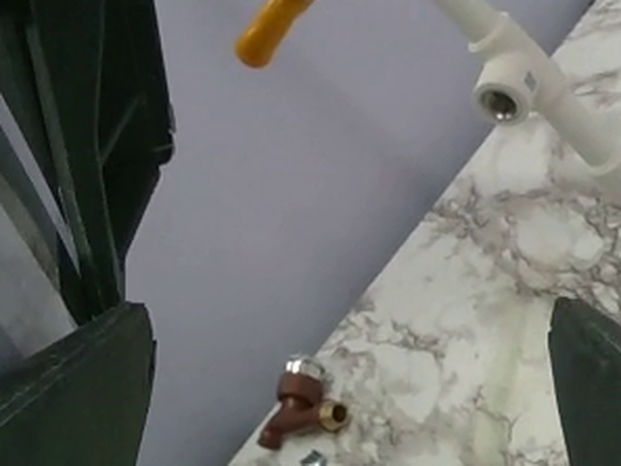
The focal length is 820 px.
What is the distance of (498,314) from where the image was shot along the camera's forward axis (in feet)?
2.044

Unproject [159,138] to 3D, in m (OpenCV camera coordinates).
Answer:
(-0.044, -0.028, 0.245)

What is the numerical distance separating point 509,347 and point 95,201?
0.454 metres

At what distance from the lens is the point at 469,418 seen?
57.1 cm

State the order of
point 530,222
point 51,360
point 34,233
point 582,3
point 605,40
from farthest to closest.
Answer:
point 582,3 > point 605,40 > point 530,222 > point 34,233 > point 51,360

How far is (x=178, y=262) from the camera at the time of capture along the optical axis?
81.6 centimetres

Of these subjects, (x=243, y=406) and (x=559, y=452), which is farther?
(x=243, y=406)

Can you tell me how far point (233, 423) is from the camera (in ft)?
2.807

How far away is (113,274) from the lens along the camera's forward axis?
18.2 cm

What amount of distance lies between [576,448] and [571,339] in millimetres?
17

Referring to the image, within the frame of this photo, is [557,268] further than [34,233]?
Yes

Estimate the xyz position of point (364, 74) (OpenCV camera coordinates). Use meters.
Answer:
(0.057, -0.165, 0.846)

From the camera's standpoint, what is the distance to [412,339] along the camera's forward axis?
694mm

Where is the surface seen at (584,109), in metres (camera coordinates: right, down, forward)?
(0.184, -0.083, 0.537)

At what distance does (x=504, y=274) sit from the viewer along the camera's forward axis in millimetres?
649

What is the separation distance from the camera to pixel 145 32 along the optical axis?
0.766 ft

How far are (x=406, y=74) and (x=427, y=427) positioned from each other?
0.405 m

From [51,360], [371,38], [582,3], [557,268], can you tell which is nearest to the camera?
[51,360]

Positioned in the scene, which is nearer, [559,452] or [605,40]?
[559,452]

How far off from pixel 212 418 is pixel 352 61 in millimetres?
391

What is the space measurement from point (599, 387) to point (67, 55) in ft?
0.455

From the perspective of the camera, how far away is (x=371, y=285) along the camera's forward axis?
2.680 ft

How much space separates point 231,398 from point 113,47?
2.172 ft
